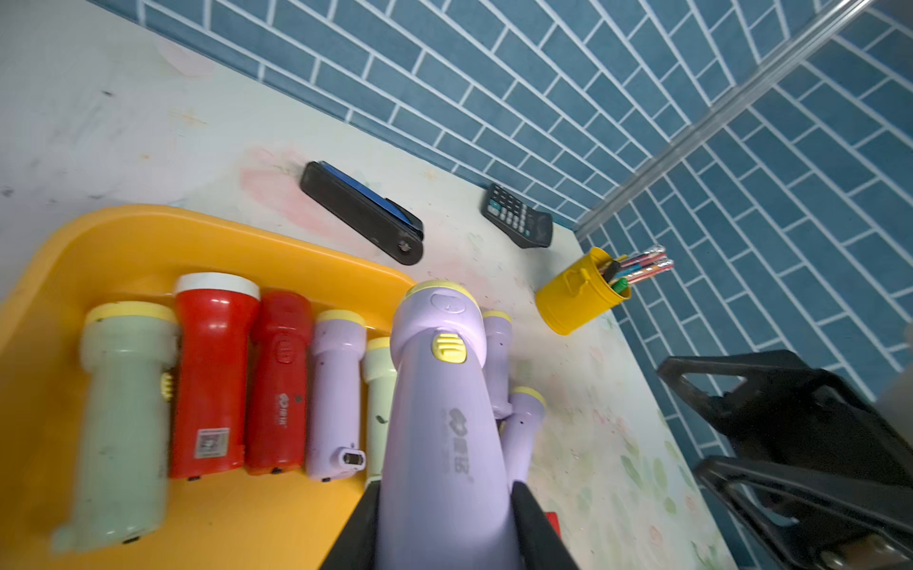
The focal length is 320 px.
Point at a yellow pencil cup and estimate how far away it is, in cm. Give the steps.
Position in the image: (575, 298)
Opposite edges: (541, 315), (603, 277)
Size in the image = √((603 − 541)² + (315 − 277)²) = 73 px
Real size ≈ 11.2 cm
Distance from the camera = focal length × real size ÷ size in the image = 320 × 11.2 ÷ 73 = 49.1 cm
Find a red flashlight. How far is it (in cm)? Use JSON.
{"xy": [283, 325], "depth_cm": 23.8}
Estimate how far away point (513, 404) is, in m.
0.35
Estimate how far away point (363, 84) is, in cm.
48.6
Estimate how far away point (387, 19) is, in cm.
42.7
